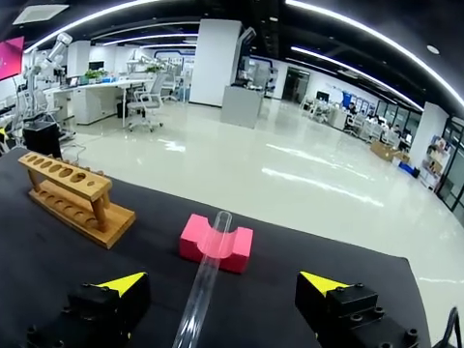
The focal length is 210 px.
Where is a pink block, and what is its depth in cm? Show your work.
Location: (234, 253)
Edges: (182, 234), (250, 253)
Size in pixels = √((250 - 182)² + (253 - 234)²) = 71 px
True size ≈ 7.8 cm
Depth = focal length × true size / size in pixels = 210 × 7.8 / 71 = 23.1 cm
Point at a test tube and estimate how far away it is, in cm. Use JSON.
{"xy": [187, 338], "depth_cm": 16.1}
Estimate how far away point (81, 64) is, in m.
3.800
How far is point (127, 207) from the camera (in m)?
0.294
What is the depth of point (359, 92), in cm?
475.6
